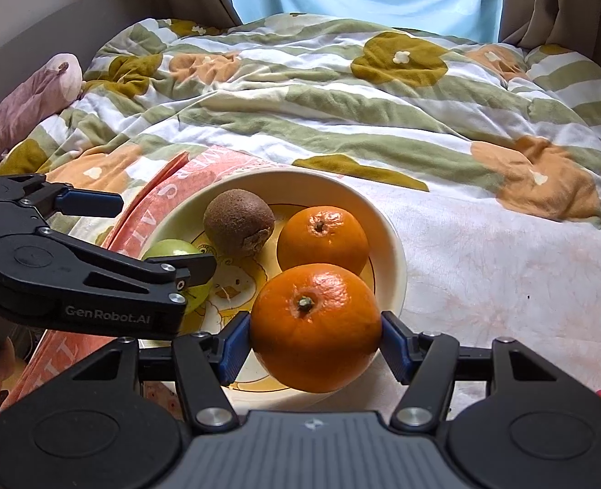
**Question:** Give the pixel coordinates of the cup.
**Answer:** I'd need a view that shows the cup, and this one doesn't.

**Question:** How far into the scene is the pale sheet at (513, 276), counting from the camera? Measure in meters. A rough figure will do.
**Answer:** 0.24 m.

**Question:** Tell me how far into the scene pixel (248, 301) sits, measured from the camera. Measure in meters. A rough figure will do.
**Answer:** 0.25 m.

